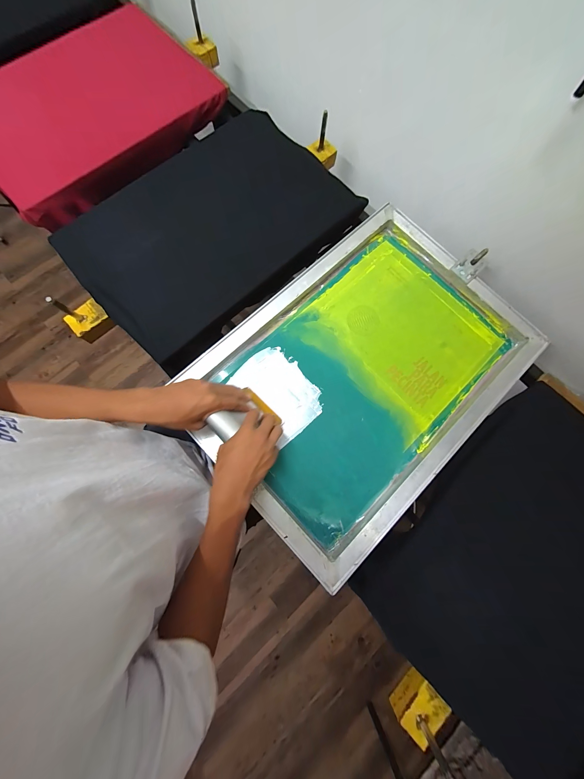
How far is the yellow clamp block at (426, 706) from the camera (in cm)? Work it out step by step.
Edge pixels: (395, 686), (437, 732)
Real size ≈ 10.9 cm
Size in pixels = sqrt((437 - 395)^2 + (732 - 686)^2) = 62 px
Focal length ≈ 250 px
Depth = focal length * real size / size in pixels = 250 * 10.9 / 62 = 44.0 cm
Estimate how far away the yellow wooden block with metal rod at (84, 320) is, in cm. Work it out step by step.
Edge pixels: (50, 296), (91, 343)
Real size ≈ 13.0 cm
Size in pixels = sqrt((91 - 50)^2 + (343 - 296)^2) = 62 px
Depth = focal length * real size / size in pixels = 250 * 13.0 / 62 = 52.4 cm
